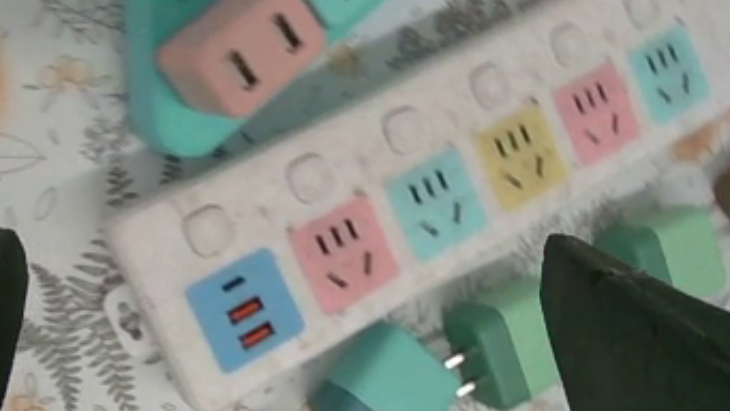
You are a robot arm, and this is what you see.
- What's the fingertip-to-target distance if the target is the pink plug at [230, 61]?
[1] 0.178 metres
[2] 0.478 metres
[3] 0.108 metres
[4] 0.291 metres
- 3
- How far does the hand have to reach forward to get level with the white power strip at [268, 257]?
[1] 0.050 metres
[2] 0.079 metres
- 2
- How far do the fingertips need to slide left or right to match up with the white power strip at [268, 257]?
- left: 0.004 metres
